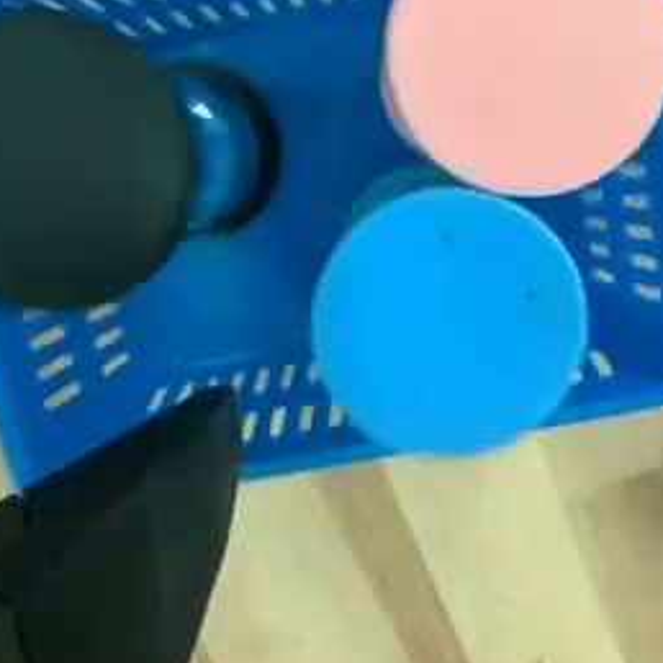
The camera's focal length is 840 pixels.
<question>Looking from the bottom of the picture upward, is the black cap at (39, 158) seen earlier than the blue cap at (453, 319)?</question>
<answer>no</answer>
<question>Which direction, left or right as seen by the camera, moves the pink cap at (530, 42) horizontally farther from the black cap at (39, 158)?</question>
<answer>right</answer>
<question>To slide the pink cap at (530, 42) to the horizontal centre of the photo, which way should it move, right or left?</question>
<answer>left</answer>
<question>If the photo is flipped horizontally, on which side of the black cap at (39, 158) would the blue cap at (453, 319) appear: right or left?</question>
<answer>left</answer>
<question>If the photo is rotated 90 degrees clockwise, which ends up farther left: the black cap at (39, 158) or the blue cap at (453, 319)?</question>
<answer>the blue cap</answer>
